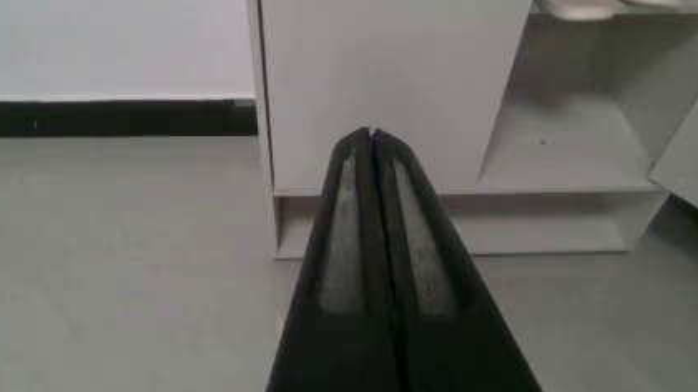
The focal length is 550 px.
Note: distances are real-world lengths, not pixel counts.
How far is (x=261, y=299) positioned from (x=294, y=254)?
0.246ft

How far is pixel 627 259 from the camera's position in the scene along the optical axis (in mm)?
817

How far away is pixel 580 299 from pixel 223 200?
1.745ft

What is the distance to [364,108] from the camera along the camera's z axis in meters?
0.564

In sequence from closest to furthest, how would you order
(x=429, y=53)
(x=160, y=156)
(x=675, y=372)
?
(x=429, y=53) → (x=675, y=372) → (x=160, y=156)

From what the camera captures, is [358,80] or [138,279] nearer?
[358,80]

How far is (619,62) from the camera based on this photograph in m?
0.795

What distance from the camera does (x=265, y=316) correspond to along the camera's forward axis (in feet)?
2.340

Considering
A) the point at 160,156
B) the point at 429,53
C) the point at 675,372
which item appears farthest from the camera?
the point at 160,156

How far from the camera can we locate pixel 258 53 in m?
0.494

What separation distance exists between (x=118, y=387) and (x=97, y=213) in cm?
27.4

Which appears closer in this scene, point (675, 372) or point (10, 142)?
point (675, 372)

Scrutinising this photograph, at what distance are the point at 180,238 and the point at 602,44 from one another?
697 millimetres

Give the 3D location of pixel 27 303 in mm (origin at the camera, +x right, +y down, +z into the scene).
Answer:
(-423, 141, 705)

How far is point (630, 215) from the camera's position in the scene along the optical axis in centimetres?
78.7

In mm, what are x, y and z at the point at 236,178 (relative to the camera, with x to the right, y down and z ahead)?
(-178, -28, 857)

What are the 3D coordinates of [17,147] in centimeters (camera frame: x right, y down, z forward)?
(-54.9, -8.1, 87.6)

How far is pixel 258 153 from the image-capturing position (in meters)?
0.890

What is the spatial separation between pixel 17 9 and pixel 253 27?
475 mm

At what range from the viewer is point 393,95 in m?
0.555

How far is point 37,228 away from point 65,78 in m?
0.234

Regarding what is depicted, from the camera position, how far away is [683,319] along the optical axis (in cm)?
76.0

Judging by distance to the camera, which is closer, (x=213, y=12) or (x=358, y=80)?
(x=358, y=80)
